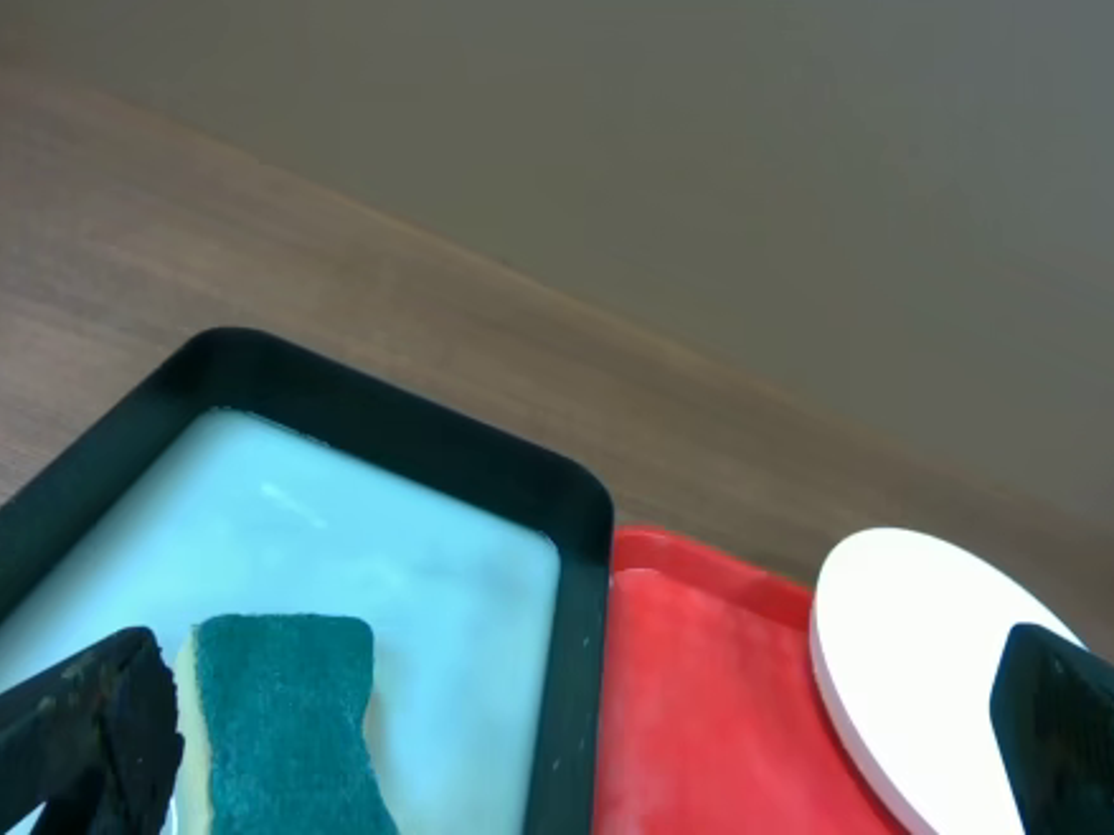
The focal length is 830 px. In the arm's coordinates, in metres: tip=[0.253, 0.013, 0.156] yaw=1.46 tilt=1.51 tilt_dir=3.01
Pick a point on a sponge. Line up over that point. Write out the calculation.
Sponge: at (275, 671)
Spot straight below the gripper: below the image
Error right in the image ≈ -0.035 m
Error up in the image ≈ 0.096 m
Image right, in the arm's axes = (cos(yaw), sin(yaw)) = (cos(1.46), sin(1.46)) = (0.111, 0.994)
Image up, in the arm's axes = (-sin(yaw), cos(yaw)) = (-0.994, 0.111)
Move = error right * image right + error up * image up = -0.035 * (0.111, 0.994) + 0.096 * (-0.994, 0.111) = (-0.099, -0.024) m
New position = tip + move = (0.253, 0.013) + (-0.099, -0.024) = (0.154, -0.011) m
Length of the move = sqrt((-0.099)^2 + (-0.024)^2) = 0.102 m
Lined up already (within 0.02 m)? 0.102 >= 0.02, so no
